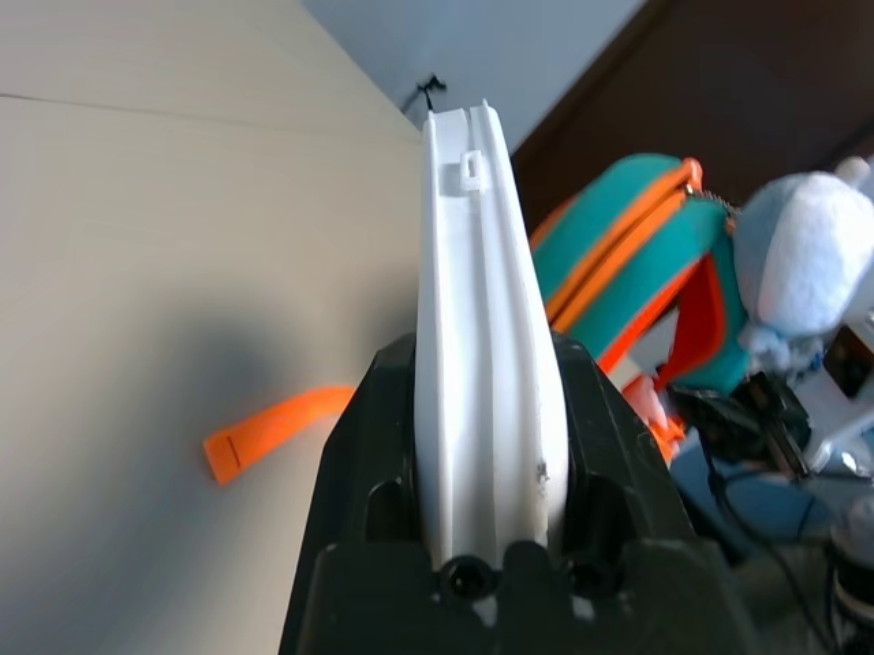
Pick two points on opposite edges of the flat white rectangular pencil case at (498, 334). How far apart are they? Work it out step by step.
Physical span ≈ 2.3 cm
Edge pixels: (417, 339), (549, 331)
Span in the image = √((549 − 417)² + (339 − 331)²) = 132 px
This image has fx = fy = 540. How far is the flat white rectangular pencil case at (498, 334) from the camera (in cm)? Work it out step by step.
Distance = focal length × physical span / span in the image = 540 × 2.3 / 132 = 9.4 cm
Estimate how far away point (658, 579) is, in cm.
6.2
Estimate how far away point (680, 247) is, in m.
0.289
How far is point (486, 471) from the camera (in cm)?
8.2
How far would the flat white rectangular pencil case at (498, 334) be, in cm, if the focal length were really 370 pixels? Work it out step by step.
Distance = focal length × physical span / span in the image = 370 × 2.3 / 132 = 6.4 cm
